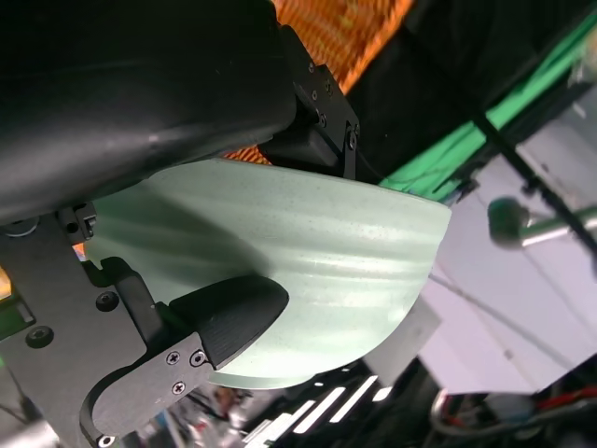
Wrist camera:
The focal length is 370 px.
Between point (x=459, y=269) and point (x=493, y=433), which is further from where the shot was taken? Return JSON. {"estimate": "point (x=493, y=433)"}
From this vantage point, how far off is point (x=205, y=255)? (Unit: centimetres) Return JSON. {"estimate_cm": 10.3}
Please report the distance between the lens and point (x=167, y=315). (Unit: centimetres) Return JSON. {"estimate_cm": 7.9}
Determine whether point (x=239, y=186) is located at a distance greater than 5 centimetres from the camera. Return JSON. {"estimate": true}
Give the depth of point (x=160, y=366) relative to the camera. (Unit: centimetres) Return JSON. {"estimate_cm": 7.3}
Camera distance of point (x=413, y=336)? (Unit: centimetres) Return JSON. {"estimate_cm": 135.5}
